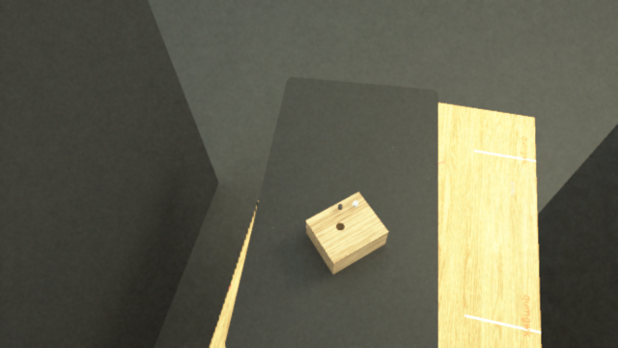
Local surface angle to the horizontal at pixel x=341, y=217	0°
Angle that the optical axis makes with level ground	58°
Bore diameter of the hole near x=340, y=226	0.016 meters
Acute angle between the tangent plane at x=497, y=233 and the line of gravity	90°
